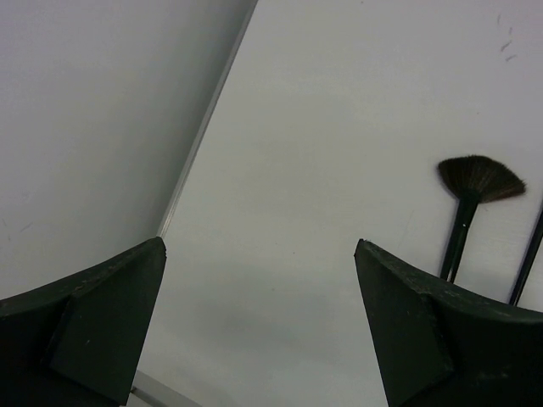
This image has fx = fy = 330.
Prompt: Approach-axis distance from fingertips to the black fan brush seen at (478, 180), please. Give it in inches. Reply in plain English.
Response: The approach-axis offset between the TCP and the black fan brush seen at (478, 180) is 5.9 inches.

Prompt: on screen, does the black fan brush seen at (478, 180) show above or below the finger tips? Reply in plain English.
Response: The black fan brush seen at (478, 180) appears above the finger tips in the picture.

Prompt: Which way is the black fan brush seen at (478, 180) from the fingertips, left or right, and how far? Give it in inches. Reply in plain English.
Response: The left/right displacement of the black fan brush seen at (478, 180) relative to the tool tip is 8.4 inches to the right.

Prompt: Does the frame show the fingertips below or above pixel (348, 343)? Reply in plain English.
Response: The fingertips appear above pixel (348, 343) in the frame.

